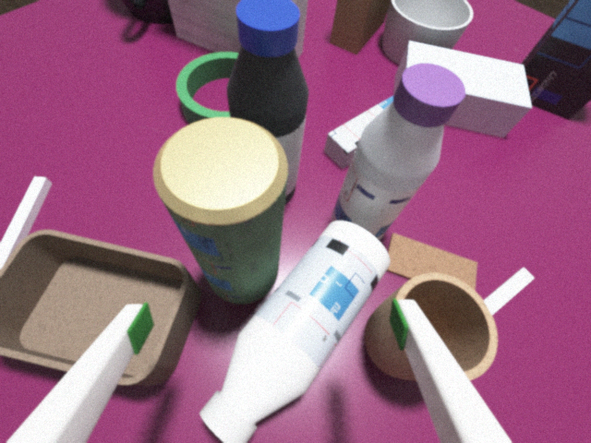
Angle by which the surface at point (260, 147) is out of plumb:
90°
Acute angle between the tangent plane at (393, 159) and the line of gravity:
21°
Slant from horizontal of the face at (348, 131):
0°
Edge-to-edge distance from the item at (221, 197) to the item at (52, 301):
0.8 cm
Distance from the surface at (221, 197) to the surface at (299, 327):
9.5 cm
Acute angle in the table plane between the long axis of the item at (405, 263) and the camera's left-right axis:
20°
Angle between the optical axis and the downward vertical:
28°
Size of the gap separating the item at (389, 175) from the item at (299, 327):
1.1 cm
